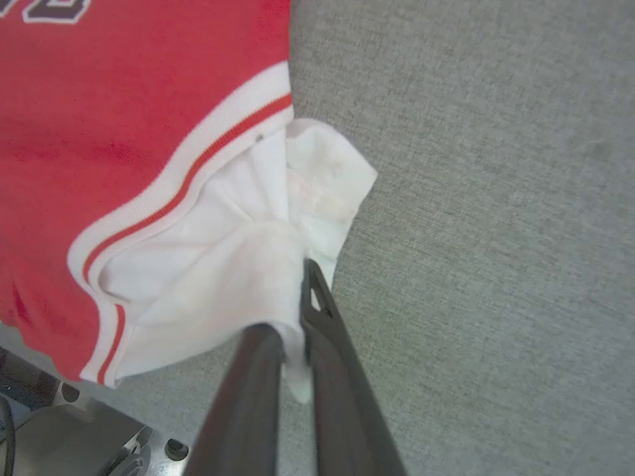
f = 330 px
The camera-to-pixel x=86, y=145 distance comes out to 12 cm.
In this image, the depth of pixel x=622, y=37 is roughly 11 cm.
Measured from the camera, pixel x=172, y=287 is 11 cm away.
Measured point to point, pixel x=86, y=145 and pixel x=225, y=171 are 6 cm apart.
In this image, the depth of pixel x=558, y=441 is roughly 12 cm.
